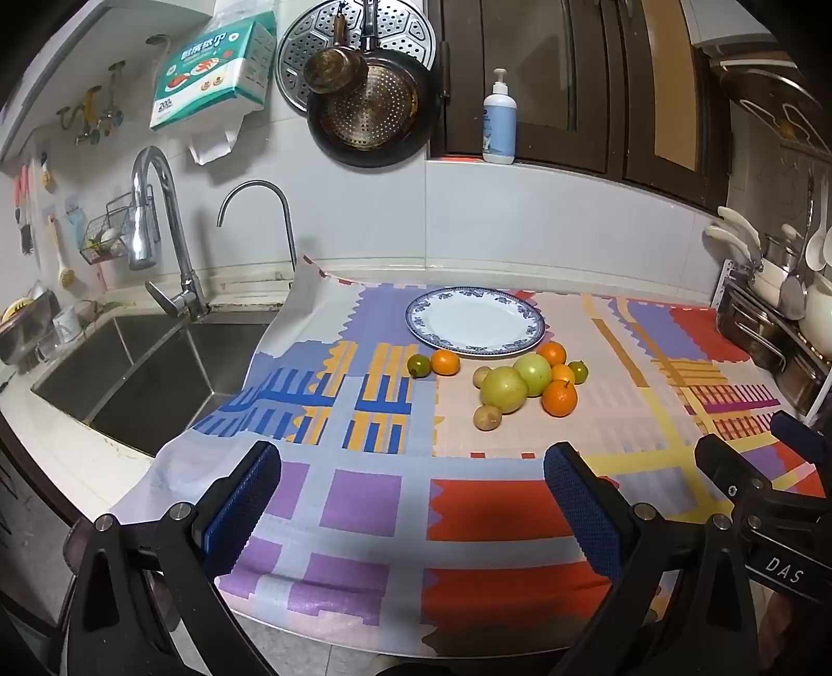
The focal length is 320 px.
How wide do my fingers need to spread to hold the fruit @ (520,383) in centimetres?
5.0 cm

Pick the farther one: the empty blue-rimmed plate @ (531,312) or the colourful cloth @ (363,498).
the empty blue-rimmed plate

